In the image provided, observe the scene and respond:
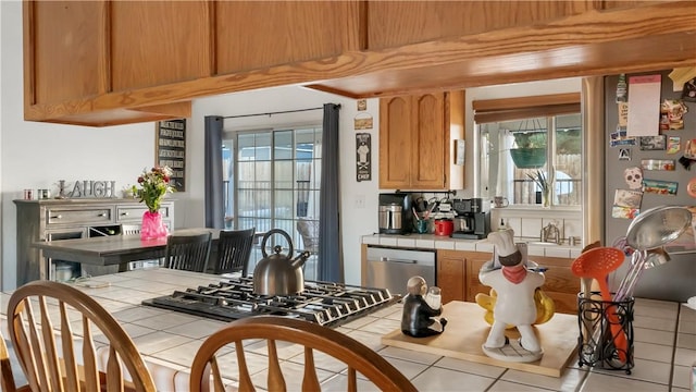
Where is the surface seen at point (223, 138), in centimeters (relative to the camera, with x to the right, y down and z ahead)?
(-150, -69, 608)

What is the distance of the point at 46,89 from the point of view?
1.86 metres

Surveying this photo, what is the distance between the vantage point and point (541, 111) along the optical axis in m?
4.08

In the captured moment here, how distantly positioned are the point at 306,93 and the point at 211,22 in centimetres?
399

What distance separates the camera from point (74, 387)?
1.13 meters

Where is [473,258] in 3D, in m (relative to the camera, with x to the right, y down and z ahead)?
(0.93, 0.46, 3.75)

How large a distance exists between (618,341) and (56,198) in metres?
5.19

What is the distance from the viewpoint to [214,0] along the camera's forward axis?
138 centimetres

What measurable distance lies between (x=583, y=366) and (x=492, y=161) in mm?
3436

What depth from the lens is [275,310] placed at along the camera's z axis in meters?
1.59

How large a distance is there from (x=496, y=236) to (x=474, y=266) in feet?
8.81

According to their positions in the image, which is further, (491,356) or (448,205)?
(448,205)

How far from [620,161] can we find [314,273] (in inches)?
151

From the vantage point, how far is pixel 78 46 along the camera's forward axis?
1.75 metres

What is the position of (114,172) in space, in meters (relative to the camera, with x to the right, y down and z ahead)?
(-2.71, -0.27, 5.86)

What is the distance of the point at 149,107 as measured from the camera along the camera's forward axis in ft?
5.57

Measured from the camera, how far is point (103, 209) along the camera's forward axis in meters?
5.20

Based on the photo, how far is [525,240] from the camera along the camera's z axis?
419cm

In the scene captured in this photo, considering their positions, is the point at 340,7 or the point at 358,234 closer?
the point at 340,7

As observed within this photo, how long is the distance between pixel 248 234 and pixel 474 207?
182cm

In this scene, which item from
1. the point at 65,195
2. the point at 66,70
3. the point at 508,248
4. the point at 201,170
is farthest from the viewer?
the point at 201,170

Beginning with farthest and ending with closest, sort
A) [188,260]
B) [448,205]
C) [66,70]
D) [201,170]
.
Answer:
[201,170] → [448,205] → [188,260] → [66,70]

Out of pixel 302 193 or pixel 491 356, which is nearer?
pixel 491 356
